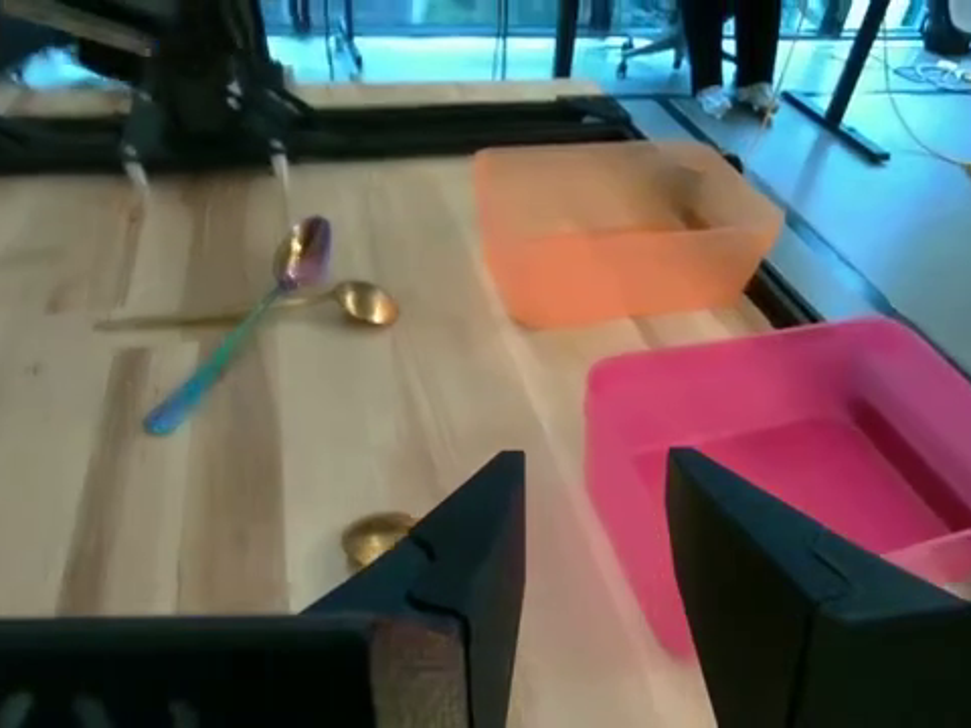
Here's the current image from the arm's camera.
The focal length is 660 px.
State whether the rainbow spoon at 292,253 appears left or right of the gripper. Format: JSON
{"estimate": "left"}

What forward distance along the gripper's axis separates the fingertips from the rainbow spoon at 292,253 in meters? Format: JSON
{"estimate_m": 0.327}

